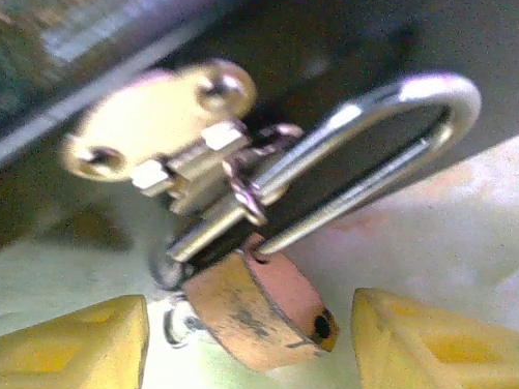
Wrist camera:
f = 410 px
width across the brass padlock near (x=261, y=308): 2.5 cm
